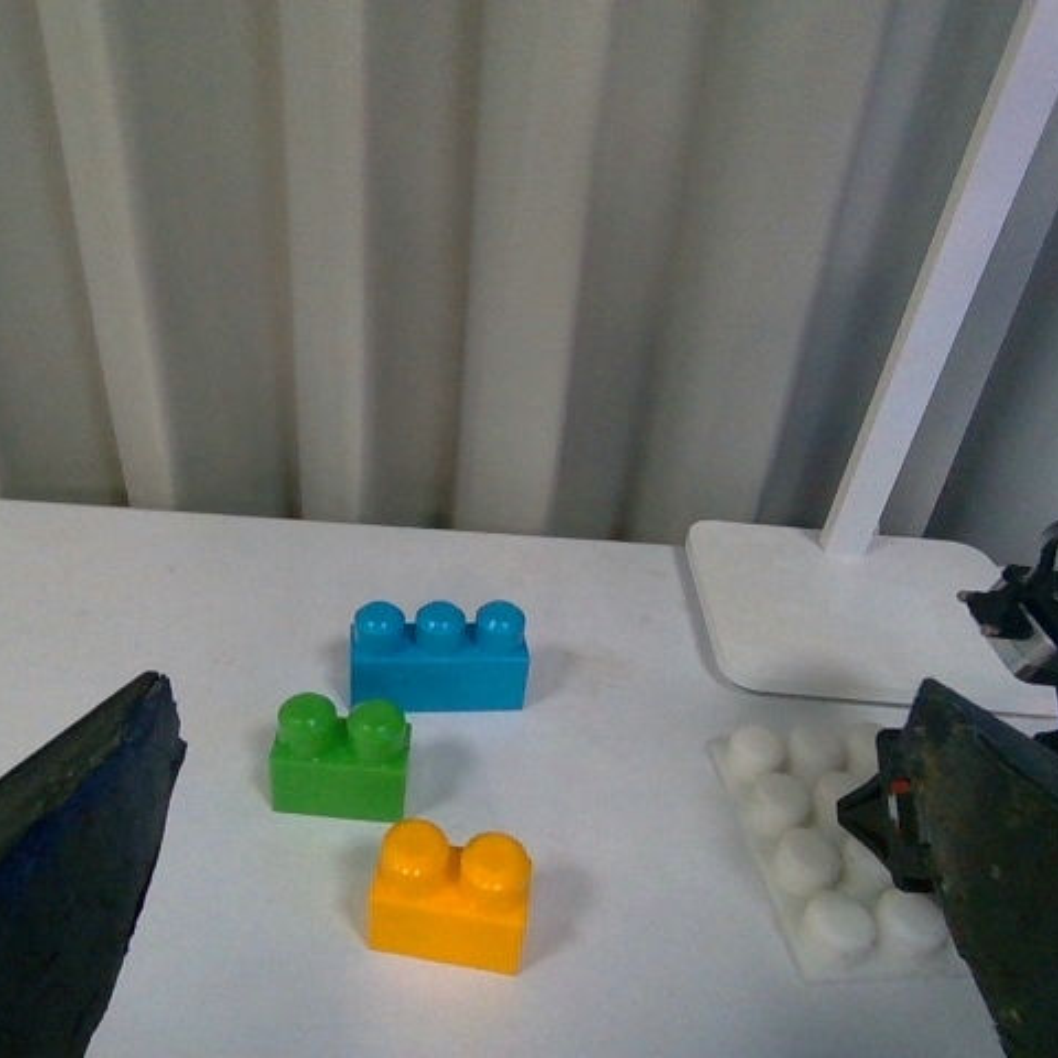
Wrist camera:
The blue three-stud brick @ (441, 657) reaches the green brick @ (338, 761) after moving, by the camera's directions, 0.047 m to the left, 0.039 m down and 0.065 m back.
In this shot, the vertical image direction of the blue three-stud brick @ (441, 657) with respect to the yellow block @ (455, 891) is up.
